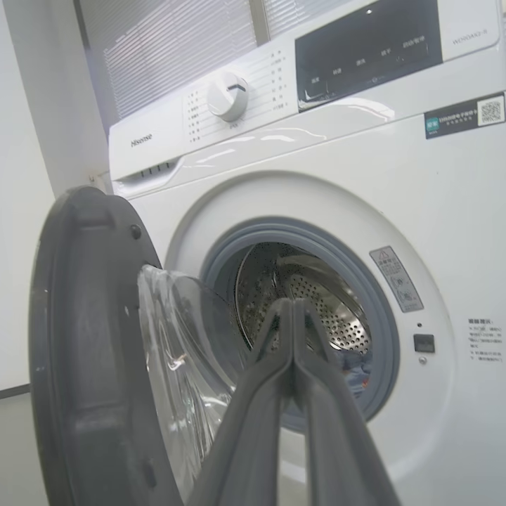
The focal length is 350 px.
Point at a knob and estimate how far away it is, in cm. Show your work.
Location: (228, 90)
Endpoints: (217, 115), (238, 77)
Size in the image = √((238 - 217)² + (115 - 77)²) = 43 px
Actual size ≈ 5.2 cm
Distance = focal length · actual size / size in the image = 350 · 5.2 / 43 = 42.3 cm
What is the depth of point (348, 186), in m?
0.370
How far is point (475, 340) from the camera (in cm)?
34.1
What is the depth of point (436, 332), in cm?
37.6
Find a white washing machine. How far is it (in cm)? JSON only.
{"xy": [321, 159], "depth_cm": 38.0}
